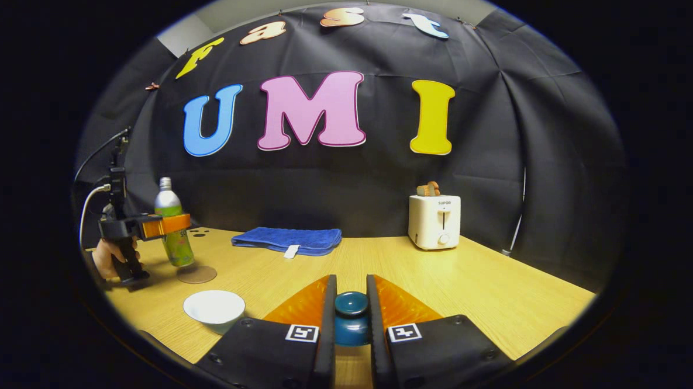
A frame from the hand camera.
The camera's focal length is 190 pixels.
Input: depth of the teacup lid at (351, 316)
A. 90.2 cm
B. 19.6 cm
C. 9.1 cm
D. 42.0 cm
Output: C
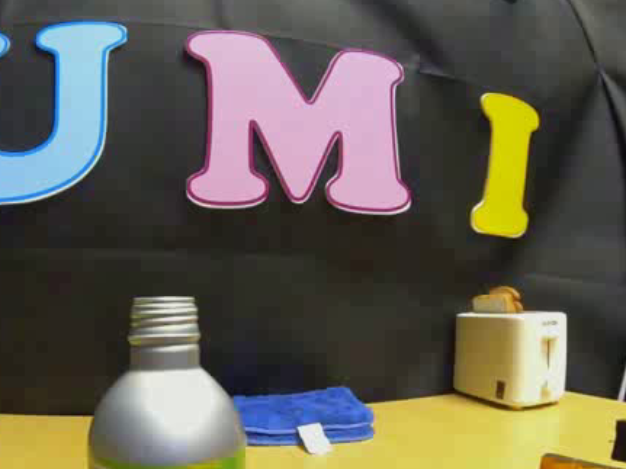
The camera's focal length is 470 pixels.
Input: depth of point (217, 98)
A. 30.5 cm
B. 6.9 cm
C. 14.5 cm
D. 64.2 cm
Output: D
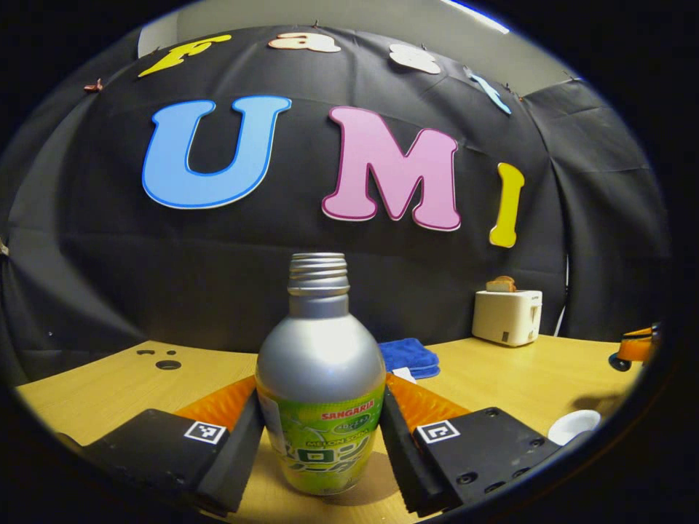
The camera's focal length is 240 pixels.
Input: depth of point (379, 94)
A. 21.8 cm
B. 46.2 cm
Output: B
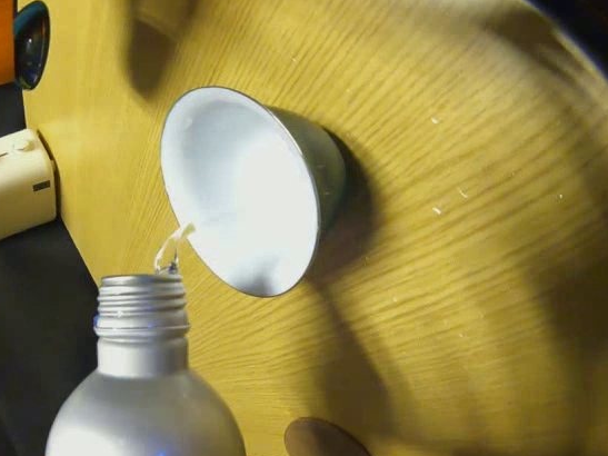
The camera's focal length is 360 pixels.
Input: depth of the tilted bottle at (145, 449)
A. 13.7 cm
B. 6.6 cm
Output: B
